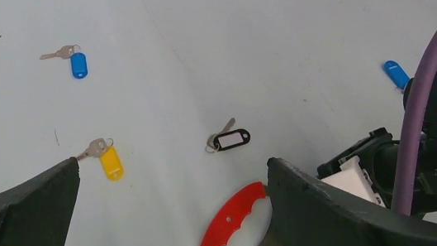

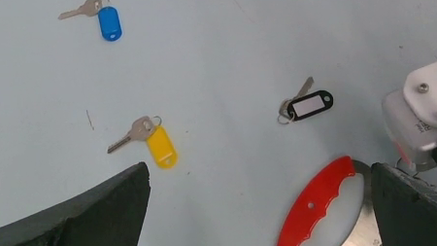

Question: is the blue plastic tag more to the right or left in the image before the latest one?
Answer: left

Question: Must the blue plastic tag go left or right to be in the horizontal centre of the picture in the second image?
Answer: right

